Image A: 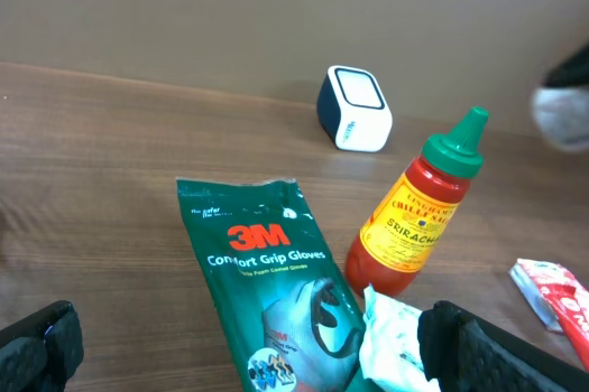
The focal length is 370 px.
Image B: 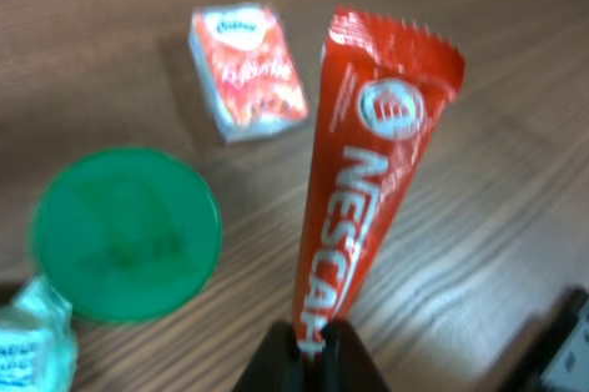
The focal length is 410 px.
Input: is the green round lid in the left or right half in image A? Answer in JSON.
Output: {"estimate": "right"}
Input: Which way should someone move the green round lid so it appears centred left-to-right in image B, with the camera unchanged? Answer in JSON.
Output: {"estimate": "right"}
